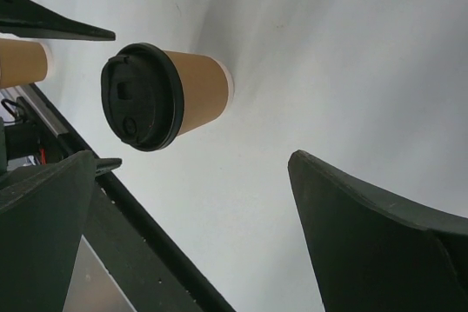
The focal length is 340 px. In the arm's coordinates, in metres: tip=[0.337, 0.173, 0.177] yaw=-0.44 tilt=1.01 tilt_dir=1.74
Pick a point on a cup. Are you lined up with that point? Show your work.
Cup: pixel (159, 95)
Where the gripper would land if lowered straight down: (330, 120)
Error right in the picture ≈ -0.088 m
Error up in the picture ≈ 0.022 m
Picture right, in the arm's axes = (cos(yaw), sin(yaw)) = (cos(-0.44), sin(-0.44)) = (0.905, -0.426)
Picture up, in the arm's axes = (-sin(yaw), cos(yaw)) = (0.426, 0.905)
Move = error right × picture right + error up × picture up = -0.088 × (0.905, -0.426) + 0.022 × (0.426, 0.905) = (-0.070, 0.057) m
New position = tip + move = (0.337, 0.173) + (-0.070, 0.057) = (0.267, 0.230) m
Distance to move = √((-0.070)² + 0.057²) = 0.090 m
Lined up (within 0.02 m)? 0.090 ≥ 0.02, so no
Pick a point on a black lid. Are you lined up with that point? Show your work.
Black lid: pixel (142, 94)
Where the gripper would land if lowered straight down: (330, 120)
Error right in the picture ≈ -0.102 m
Error up in the picture ≈ 0.022 m
Picture right, in the arm's axes = (cos(yaw), sin(yaw)) = (cos(-0.44), sin(-0.44)) = (0.905, -0.426)
Picture up, in the arm's axes = (-sin(yaw), cos(yaw)) = (0.426, 0.905)
Move = error right × picture right + error up × picture up = -0.102 × (0.905, -0.426) + 0.022 × (0.426, 0.905) = (-0.083, 0.063) m
New position = tip + move = (0.337, 0.173) + (-0.083, 0.063) = (0.254, 0.236) m
Distance to move = √((-0.083)² + 0.063²) = 0.104 m
Lined up (within 0.02 m)? 0.104 ≥ 0.02, so no
